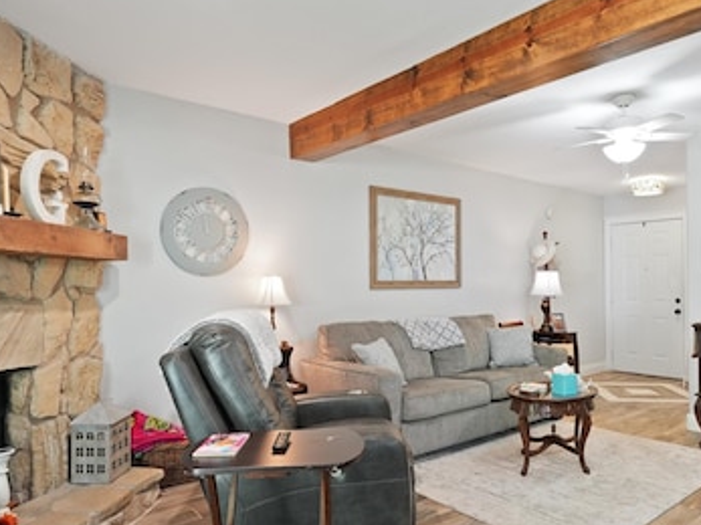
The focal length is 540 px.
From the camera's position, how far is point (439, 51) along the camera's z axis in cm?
278

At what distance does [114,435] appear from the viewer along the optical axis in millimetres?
2776

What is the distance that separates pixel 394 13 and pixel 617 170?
3.75 meters

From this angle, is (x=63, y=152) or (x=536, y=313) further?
(x=536, y=313)

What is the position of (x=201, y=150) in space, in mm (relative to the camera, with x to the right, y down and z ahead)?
(-977, -741, 3705)

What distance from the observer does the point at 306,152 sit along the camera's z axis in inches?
155

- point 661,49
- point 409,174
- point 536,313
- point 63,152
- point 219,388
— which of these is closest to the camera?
point 219,388

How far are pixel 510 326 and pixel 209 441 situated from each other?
3.99m

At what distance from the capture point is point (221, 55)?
9.48 ft

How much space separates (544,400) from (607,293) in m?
4.29

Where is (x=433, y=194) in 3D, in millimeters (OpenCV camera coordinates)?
(798, -629, 5013)

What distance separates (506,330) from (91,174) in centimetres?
335

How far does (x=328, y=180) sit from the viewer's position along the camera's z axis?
4.35m

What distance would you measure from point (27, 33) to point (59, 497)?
219 cm

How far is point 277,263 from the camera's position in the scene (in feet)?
13.2

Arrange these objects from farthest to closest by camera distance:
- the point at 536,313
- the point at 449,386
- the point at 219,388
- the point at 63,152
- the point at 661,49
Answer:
the point at 536,313, the point at 449,386, the point at 63,152, the point at 661,49, the point at 219,388

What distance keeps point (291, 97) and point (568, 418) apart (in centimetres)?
330

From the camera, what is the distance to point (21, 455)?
102 inches

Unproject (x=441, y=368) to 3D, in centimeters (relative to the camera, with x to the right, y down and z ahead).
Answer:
(76, 87, 430)

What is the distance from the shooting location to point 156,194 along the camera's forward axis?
3.52 metres

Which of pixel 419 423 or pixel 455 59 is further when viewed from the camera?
pixel 419 423

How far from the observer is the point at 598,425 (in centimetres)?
411

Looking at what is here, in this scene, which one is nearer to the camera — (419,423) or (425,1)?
(425,1)
